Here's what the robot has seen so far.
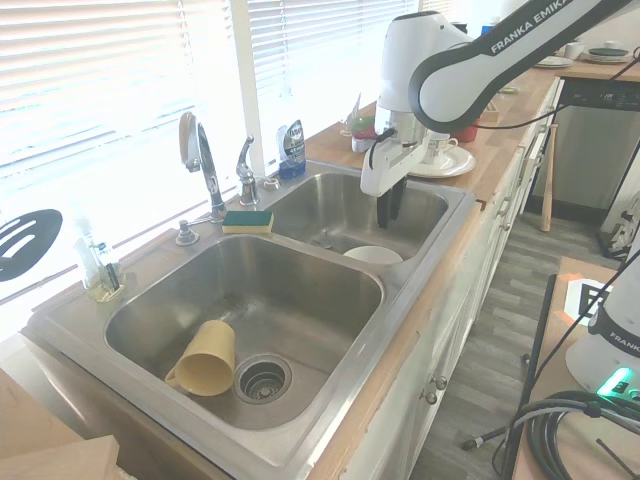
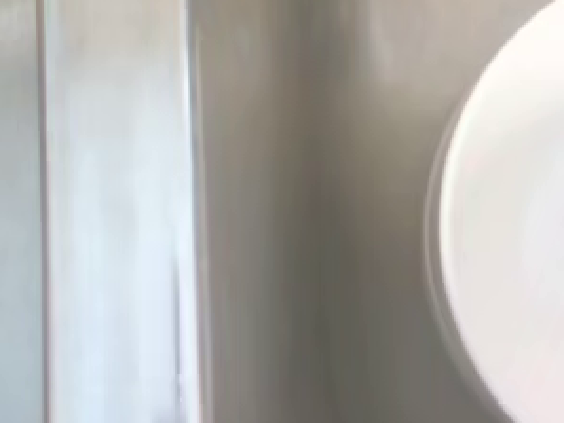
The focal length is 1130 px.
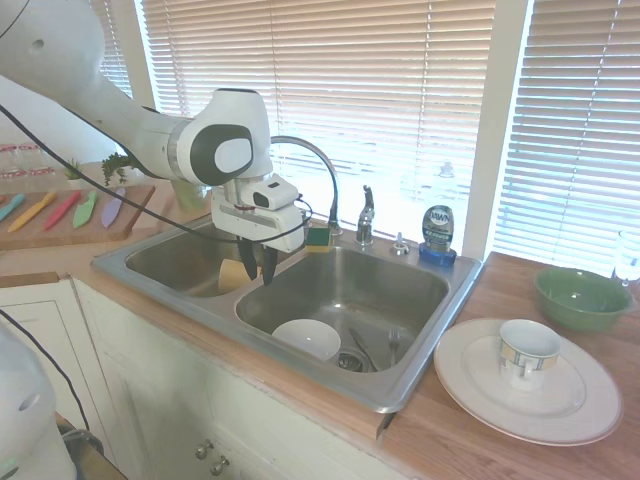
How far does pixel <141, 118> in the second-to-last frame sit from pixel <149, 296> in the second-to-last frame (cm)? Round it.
3 centimetres

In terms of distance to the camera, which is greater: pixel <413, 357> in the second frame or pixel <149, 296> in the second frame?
Pixel <413, 357> in the second frame

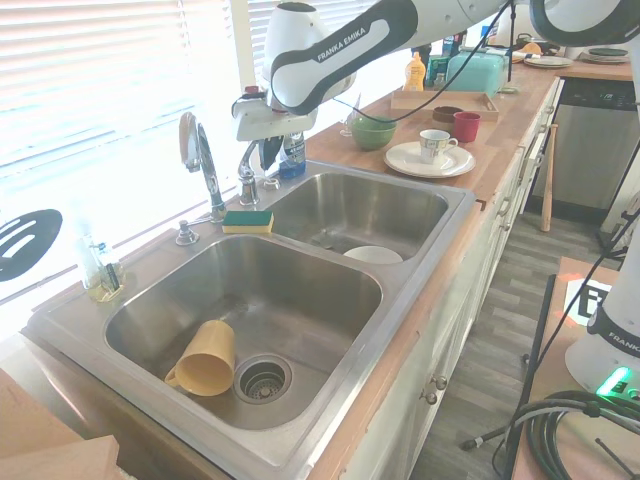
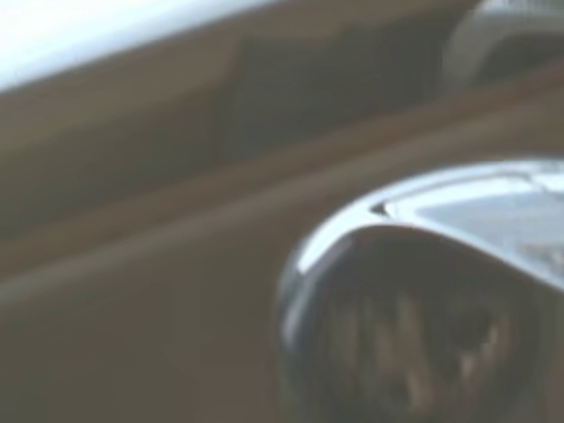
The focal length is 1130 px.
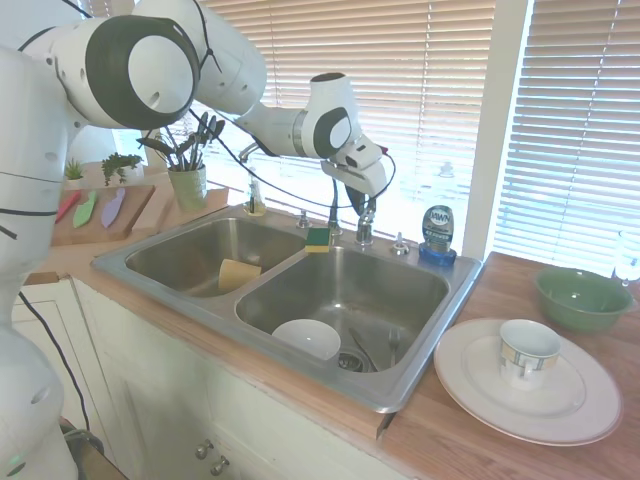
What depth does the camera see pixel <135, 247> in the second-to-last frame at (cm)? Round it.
28 centimetres

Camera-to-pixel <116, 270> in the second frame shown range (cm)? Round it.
22 centimetres

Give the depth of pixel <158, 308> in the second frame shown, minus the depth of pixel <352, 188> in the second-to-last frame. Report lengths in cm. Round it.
-5 centimetres

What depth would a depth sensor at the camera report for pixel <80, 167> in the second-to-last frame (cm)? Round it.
44 centimetres

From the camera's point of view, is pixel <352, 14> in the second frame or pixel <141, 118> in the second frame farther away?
Pixel <352, 14> in the second frame

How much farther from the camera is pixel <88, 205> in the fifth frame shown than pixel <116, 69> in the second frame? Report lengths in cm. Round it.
24 centimetres

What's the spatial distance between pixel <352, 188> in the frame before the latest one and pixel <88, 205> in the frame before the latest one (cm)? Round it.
21 centimetres

